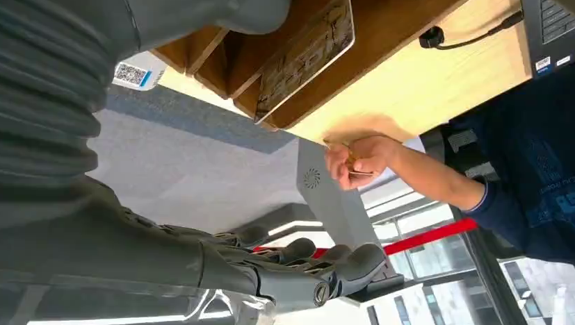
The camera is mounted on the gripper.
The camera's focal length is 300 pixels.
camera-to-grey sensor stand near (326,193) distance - 1.29 metres
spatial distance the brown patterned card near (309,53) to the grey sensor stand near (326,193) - 1.19 metres
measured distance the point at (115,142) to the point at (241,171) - 0.96 metres
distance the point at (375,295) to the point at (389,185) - 2.67 metres
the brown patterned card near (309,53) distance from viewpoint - 0.12 metres
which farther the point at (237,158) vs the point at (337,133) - The point at (237,158)
